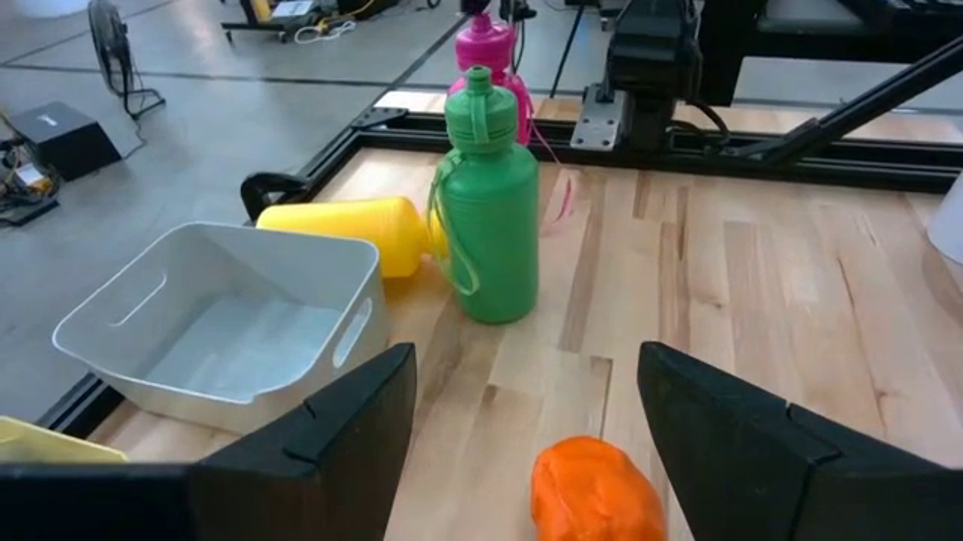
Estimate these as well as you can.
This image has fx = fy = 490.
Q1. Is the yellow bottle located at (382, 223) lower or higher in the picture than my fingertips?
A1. higher

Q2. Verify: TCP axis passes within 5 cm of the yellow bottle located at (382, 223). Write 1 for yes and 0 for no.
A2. 0

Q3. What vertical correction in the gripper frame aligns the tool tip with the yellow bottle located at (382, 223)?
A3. 4.5 cm down

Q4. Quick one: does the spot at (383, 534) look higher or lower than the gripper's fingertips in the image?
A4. lower

